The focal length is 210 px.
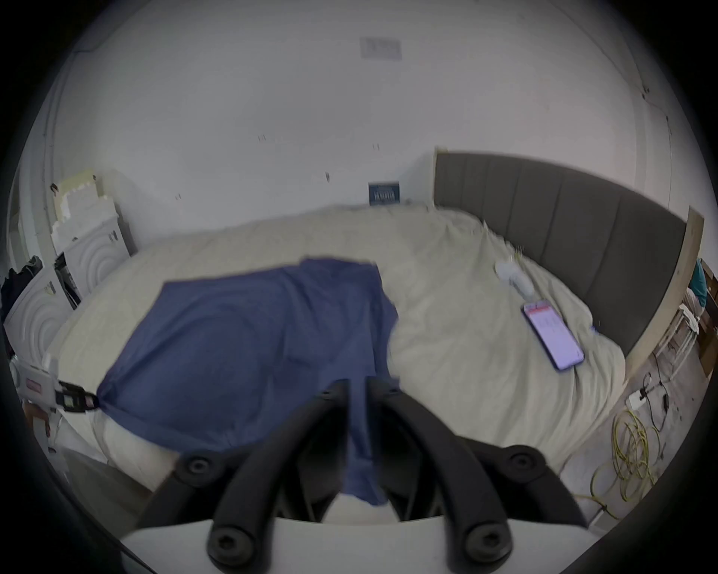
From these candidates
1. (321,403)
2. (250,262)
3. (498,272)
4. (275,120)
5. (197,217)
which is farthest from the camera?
(197,217)

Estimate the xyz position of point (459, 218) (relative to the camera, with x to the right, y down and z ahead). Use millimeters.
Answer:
(378, -261, 718)

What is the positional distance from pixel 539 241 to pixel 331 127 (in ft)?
3.485

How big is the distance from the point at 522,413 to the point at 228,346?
0.479 metres

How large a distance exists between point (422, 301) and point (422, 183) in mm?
983

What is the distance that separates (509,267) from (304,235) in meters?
0.642

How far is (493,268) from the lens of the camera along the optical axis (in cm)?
46.7

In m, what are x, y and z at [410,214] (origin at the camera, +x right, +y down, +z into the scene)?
(0.213, -0.306, 0.842)

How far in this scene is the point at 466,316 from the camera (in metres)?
0.360

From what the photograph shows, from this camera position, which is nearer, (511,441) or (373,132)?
(511,441)

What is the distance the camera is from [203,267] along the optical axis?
0.588m

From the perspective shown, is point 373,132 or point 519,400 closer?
point 519,400

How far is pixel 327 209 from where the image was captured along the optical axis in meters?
1.142

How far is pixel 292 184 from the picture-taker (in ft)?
3.422

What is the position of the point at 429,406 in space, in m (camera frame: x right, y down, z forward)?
(0.091, 0.153, 0.237)

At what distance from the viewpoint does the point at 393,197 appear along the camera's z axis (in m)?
1.148

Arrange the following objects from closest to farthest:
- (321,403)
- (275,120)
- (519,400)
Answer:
(321,403) → (519,400) → (275,120)

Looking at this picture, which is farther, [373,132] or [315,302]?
[373,132]

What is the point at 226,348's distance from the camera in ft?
1.061

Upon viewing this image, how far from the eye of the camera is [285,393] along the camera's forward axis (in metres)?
0.260

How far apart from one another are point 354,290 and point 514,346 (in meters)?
0.316

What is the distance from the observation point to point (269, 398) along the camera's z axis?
25.4 centimetres

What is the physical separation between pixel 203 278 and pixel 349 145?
94.5cm
